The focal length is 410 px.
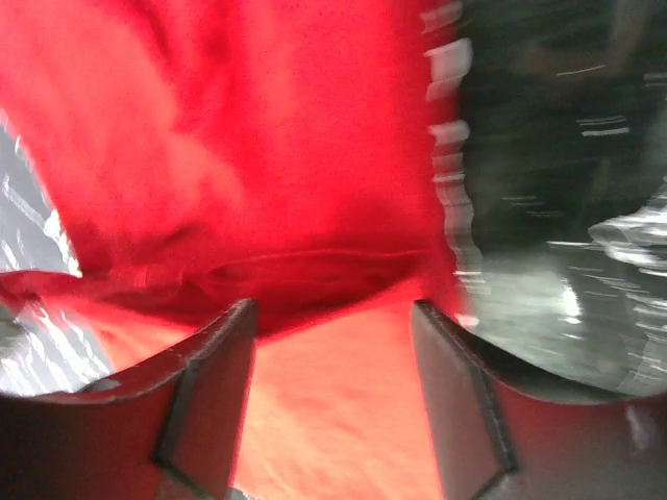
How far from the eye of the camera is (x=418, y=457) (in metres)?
0.203

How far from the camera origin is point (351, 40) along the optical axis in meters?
0.135

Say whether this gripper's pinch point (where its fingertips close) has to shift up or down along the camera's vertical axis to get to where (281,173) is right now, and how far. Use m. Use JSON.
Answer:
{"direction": "up", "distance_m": 0.053}

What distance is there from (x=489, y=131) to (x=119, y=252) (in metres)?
0.216

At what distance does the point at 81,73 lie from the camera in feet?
0.647

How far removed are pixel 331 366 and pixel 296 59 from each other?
0.135 meters

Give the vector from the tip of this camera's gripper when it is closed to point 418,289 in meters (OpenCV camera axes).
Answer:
(0.034, -0.006, 0.014)

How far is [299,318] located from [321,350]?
0.067 ft

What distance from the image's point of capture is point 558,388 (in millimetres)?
69

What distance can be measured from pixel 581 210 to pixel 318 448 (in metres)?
0.183

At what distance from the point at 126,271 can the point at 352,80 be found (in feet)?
0.597

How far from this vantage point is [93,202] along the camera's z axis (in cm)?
23.9

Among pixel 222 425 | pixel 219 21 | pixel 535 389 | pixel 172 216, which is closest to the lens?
pixel 535 389

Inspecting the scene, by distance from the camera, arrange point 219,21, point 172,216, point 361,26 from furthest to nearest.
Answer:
1. point 172,216
2. point 219,21
3. point 361,26

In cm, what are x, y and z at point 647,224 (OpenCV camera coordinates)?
(9.6, -0.9, 12.5)

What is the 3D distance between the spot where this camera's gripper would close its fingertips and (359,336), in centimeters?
4.1

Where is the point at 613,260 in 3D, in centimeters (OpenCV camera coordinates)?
(9.2, 0.2, 13.5)

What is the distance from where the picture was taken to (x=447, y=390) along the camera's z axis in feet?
0.324

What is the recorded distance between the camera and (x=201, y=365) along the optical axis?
87 mm

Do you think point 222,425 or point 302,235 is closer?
point 222,425

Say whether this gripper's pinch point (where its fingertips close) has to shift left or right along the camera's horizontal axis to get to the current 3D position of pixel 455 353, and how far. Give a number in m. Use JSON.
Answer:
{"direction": "right", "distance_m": 0.029}

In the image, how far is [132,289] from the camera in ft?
0.785

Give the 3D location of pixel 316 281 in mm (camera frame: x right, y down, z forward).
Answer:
(-9, 12, 180)

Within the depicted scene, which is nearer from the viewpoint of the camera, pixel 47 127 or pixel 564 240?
pixel 564 240

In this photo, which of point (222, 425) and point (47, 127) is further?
point (47, 127)

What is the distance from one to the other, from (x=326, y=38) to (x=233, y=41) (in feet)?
0.128

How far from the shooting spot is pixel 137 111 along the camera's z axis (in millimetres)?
191
